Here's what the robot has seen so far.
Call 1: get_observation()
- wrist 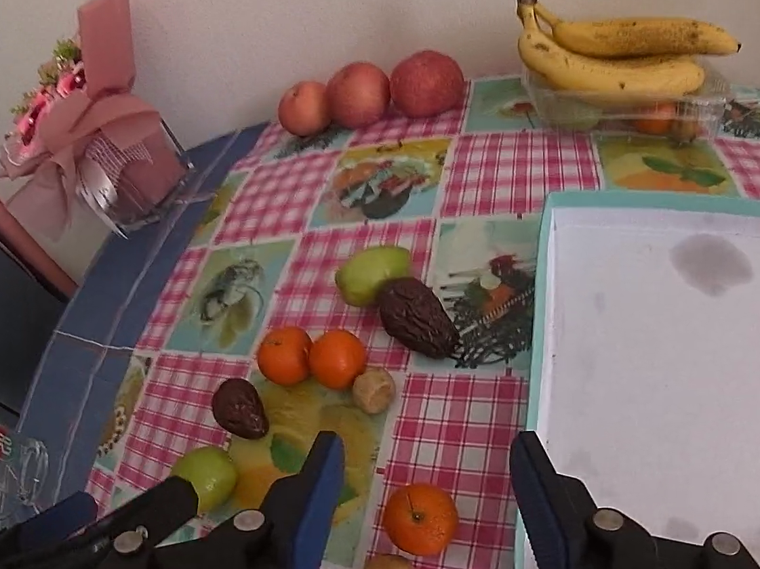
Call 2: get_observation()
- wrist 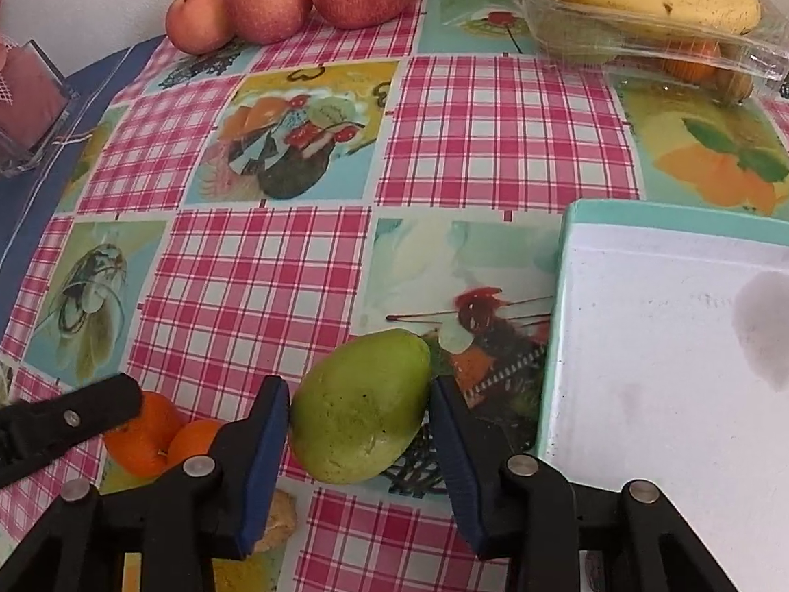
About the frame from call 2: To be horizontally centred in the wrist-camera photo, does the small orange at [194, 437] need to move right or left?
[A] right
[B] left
A

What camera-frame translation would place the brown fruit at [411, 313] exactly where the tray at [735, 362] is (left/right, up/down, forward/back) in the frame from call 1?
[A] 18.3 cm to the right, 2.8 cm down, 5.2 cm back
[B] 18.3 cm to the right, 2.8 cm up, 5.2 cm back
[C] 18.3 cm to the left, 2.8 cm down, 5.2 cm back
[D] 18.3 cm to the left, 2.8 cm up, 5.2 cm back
A

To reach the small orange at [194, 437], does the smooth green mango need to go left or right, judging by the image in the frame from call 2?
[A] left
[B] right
A

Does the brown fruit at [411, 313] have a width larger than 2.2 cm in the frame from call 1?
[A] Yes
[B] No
A

